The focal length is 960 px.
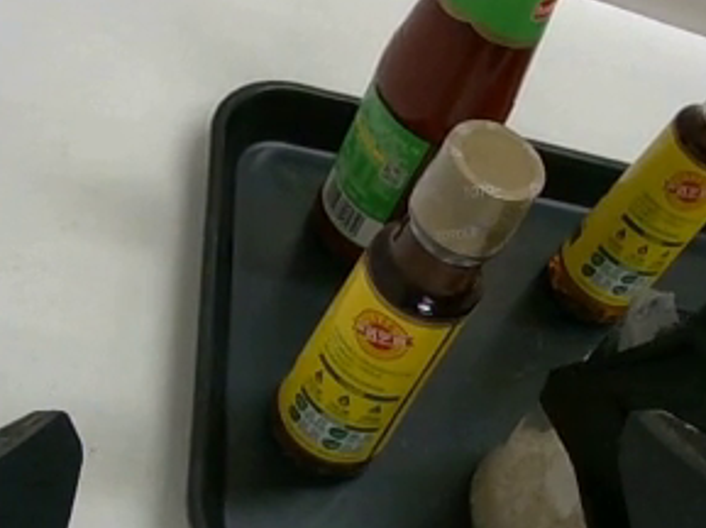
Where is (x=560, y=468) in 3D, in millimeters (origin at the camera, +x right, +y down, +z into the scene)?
(69, 68, 310)

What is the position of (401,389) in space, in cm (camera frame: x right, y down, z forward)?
(1.6, 4.0, 30.2)

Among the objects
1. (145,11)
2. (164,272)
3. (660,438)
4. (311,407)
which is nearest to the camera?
(660,438)

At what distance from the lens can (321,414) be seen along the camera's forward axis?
31.7 centimetres

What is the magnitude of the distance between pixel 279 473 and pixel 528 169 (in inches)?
6.07

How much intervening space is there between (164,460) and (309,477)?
5.2cm

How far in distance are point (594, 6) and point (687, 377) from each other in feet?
1.469

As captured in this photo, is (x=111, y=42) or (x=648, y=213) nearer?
(x=648, y=213)

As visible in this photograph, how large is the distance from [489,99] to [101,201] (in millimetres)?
162

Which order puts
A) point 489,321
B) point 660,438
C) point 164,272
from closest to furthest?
1. point 660,438
2. point 164,272
3. point 489,321

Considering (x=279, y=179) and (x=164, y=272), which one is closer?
(x=164, y=272)

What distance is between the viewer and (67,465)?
148 millimetres

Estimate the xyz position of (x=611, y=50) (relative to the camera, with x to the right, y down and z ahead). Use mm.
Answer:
(160, -131, 592)

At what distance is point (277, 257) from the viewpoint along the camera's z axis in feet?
1.323

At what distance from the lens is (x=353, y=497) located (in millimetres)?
346

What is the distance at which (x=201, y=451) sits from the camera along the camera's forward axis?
313mm

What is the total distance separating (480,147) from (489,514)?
15.7cm

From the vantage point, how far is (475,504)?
0.355m

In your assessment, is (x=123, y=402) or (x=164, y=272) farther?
(x=164, y=272)

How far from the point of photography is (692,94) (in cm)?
59.4

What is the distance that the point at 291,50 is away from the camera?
1.602ft

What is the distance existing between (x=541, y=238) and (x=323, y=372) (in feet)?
0.640

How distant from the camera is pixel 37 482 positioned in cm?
13.4
